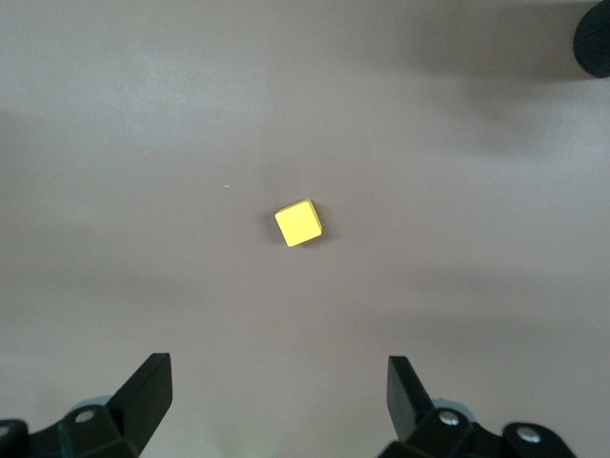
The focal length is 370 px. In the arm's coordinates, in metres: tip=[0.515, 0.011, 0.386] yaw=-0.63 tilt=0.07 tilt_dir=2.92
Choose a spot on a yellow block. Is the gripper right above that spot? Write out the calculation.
Yellow block: pixel (298, 222)
Where the gripper would land: (313, 238)
Gap right in the image: about -0.020 m
Gap up in the image: about 0.022 m
Image right, in the arm's axes = (cos(yaw), sin(yaw)) = (cos(-0.63), sin(-0.63)) = (0.808, -0.589)
Image up, in the arm's axes = (-sin(yaw), cos(yaw)) = (0.589, 0.808)
Move = gap right * image right + gap up * image up = -0.020 * (0.808, -0.589) + 0.022 * (0.589, 0.808) = (-0.003, 0.030) m
Target = tip + move = (0.515, 0.011) + (-0.003, 0.030) = (0.512, 0.041) m
Length of the move = sqrt((-0.003)^2 + 0.030^2) = 0.030 m
Lined up (within 0.02 m)? 0.030 >= 0.02, so no
